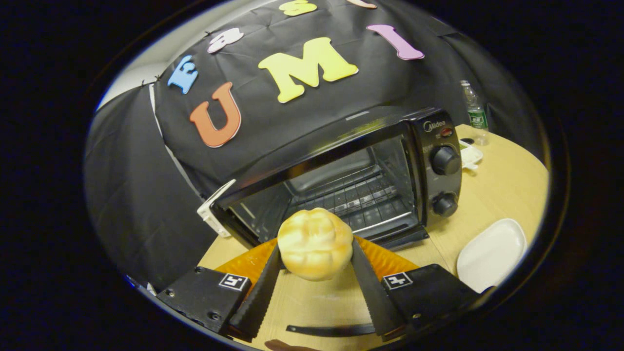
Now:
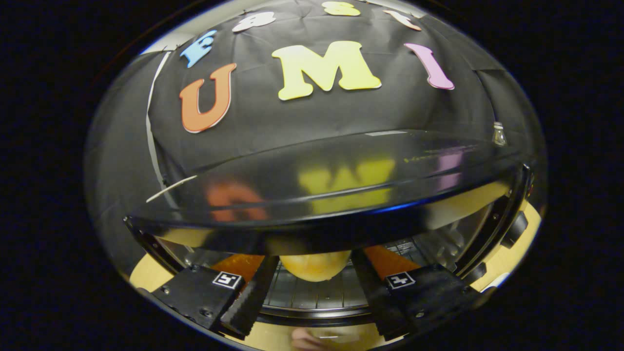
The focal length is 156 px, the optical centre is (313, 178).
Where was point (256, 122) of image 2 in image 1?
[268, 125]
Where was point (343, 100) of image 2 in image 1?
[331, 90]
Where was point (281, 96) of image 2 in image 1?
[280, 100]
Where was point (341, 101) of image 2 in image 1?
[330, 91]
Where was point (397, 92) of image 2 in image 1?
[374, 72]
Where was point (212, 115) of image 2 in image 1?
[229, 128]
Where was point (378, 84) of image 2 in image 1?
[356, 69]
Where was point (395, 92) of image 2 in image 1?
[372, 73]
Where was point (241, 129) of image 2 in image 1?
[258, 134]
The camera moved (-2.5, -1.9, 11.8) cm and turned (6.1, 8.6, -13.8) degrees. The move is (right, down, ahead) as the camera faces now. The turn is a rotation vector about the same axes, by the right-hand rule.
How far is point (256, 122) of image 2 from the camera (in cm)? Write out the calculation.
Match in image 1: (268, 125)
Lens distortion: too large to triangulate
Depth by eye ~ 43.8 cm
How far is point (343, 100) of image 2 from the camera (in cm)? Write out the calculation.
Match in image 1: (331, 90)
Lens distortion: too large to triangulate
Depth by eye ~ 43.1 cm
